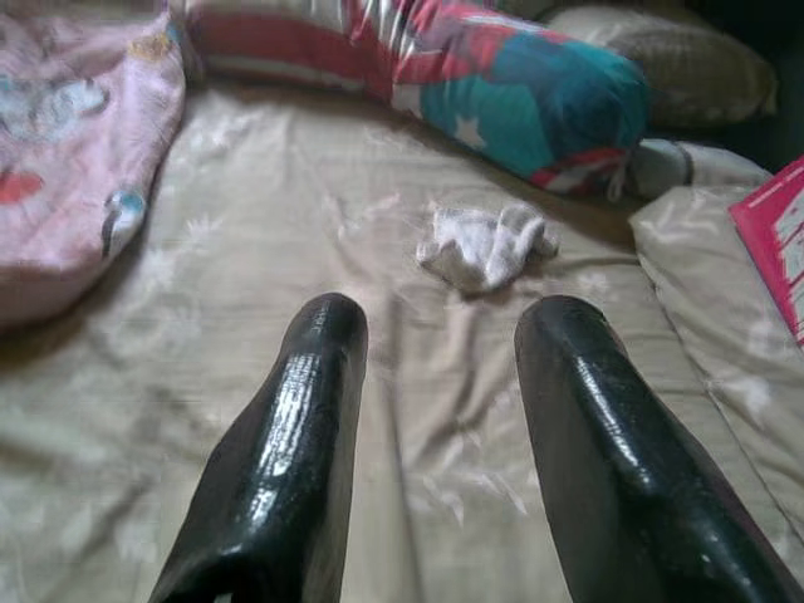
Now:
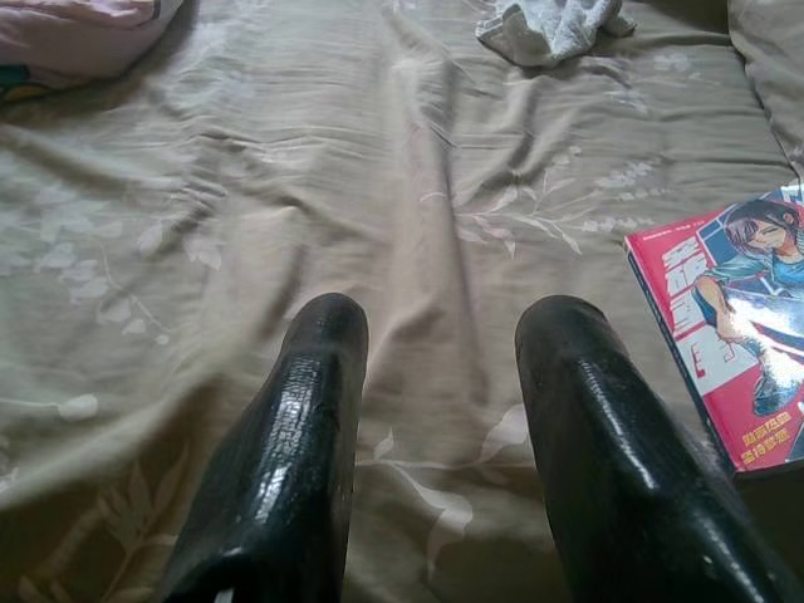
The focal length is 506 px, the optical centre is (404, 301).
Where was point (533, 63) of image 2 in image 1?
[470, 289]
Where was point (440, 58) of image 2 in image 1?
[383, 289]
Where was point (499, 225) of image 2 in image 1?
[447, 485]
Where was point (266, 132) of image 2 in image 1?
[212, 380]
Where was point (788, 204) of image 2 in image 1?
hidden
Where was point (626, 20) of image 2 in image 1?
[550, 242]
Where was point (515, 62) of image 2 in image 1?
[454, 285]
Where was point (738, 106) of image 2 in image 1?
[655, 329]
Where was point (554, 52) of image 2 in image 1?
[489, 280]
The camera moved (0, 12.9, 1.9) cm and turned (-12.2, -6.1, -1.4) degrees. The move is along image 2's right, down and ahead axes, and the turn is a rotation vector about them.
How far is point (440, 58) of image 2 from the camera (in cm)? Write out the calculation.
In image 1: (383, 289)
Lens distortion: small
Without the rotation = (383, 289) rotated by (12.2, 6.1, 1.4) degrees = (439, 179)
Disparity in y = 179 - 58 = 121 px
Pixels from centre = 179 - 301 = -122 px
Depth = (focal length * move down - pixels from centre * move ahead) / disparity = (506 * 12.9 - (-122) * 1.9) / 121 = (6527.4 - (-231.8)) / 121 = 6759.2 / 121 = 55.9 cm
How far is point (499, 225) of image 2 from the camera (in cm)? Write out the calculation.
In image 1: (447, 485)
Lens distortion: small
Without the rotation = (447, 485) rotated by (12.2, 6.1, 1.4) degrees = (495, 373)
Disparity in y = 373 - 225 = 148 px
Pixels from centre = 373 - 301 = 72 px
Depth = (focal length * move down - pixels from centre * move ahead) / disparity = (506 * 12.9 - 72 * 1.9) / 148 = (6527.4 - 136.8) / 148 = 6390.6 / 148 = 43.2 cm
